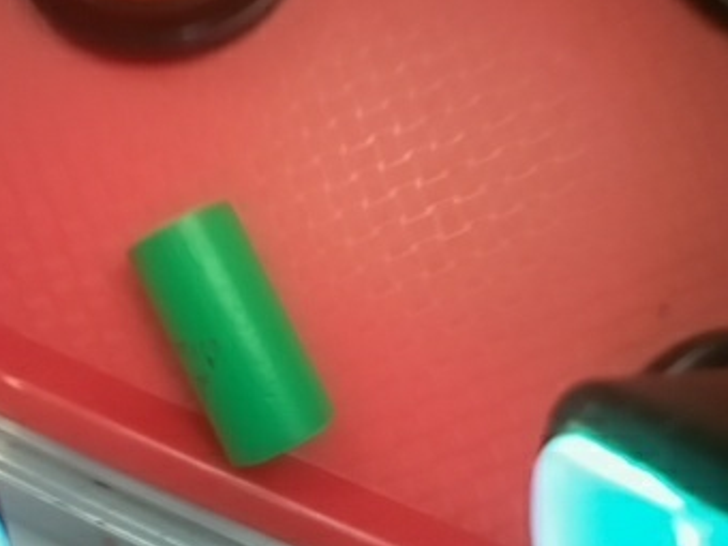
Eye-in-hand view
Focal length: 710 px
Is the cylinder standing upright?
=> No, the cylinder is lying on its side.
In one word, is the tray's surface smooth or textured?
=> Textured
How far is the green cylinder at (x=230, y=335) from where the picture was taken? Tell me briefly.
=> Approximately 173 mm.
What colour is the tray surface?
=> The tray surface is red.
